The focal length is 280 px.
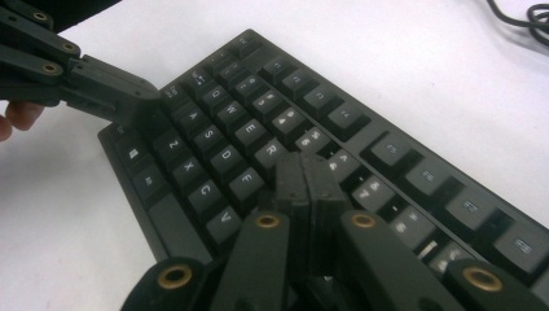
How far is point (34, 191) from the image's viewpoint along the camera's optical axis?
0.184 meters

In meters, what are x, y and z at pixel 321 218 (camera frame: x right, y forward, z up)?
(0.013, 0.074, -0.017)

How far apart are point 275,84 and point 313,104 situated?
32 mm

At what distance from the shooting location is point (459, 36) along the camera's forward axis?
0.187 meters

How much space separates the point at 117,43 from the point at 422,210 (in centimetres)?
28.2

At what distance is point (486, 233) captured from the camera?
0.336ft

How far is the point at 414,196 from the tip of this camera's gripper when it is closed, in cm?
5.1

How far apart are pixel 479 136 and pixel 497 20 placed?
3.99 inches

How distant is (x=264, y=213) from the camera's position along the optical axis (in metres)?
0.071

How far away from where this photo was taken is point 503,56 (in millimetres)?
172

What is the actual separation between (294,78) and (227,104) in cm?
4.2

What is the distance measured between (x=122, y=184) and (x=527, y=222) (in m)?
0.185

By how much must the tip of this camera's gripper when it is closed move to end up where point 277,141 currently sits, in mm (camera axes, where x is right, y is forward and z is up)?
(-7, 30, 13)

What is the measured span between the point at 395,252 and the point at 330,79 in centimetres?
14.9

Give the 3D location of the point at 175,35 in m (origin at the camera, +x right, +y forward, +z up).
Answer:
(-0.088, 0.249, 0.107)

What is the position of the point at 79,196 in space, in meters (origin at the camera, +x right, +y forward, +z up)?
(-0.122, 0.175, -0.026)

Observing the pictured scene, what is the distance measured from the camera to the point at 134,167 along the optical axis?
156 mm

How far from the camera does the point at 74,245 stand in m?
0.157

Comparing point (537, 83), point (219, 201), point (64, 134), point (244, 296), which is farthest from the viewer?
point (64, 134)

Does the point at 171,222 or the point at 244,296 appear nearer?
the point at 244,296

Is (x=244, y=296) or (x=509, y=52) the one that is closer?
(x=244, y=296)

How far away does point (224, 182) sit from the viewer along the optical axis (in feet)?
0.456

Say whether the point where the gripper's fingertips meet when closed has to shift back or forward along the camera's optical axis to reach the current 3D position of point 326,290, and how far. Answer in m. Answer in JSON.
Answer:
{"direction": "back", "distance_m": 0.018}

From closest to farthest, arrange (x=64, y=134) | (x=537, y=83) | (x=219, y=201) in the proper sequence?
(x=219, y=201)
(x=537, y=83)
(x=64, y=134)

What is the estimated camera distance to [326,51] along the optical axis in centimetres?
20.3

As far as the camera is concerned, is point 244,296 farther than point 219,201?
No

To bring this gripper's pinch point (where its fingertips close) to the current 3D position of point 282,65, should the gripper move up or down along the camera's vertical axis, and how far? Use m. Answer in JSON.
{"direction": "up", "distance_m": 0.061}
